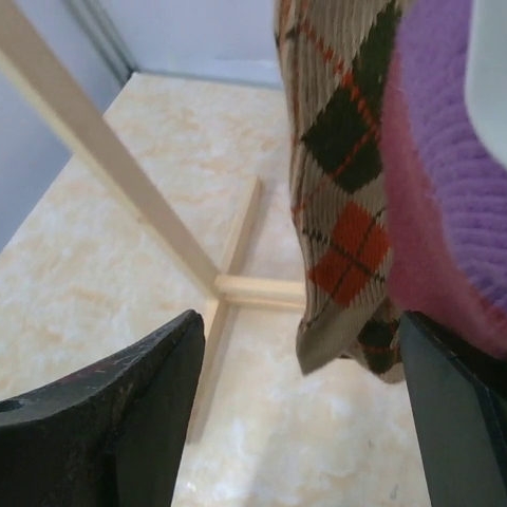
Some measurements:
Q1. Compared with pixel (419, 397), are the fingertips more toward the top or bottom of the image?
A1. Top

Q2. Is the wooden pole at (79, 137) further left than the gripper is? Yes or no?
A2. Yes

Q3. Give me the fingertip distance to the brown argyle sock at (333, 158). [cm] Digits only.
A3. 5.2

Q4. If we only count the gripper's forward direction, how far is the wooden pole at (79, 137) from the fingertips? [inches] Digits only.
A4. 5.2

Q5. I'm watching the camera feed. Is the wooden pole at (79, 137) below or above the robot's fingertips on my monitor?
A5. Above

